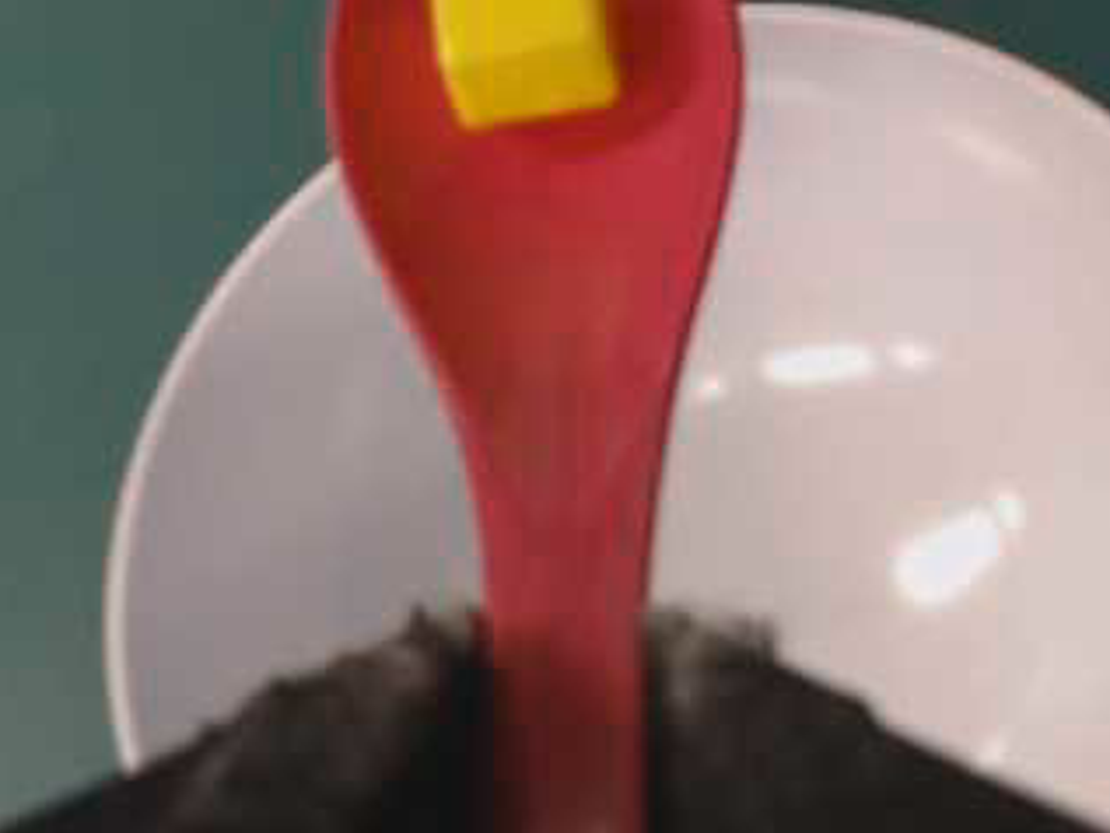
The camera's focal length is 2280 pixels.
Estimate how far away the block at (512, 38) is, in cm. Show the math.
Real span ≈ 1.3 cm
Edges: (439, 52), (608, 22)
Span in the image = √((608 - 439)² + (52 - 22)²) = 172 px
Depth = focal length × real span / span in the image = 2280 × 1.3 / 172 = 17.2 cm
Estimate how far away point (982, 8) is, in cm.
37.1
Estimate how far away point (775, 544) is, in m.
0.34
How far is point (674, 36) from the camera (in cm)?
17.8
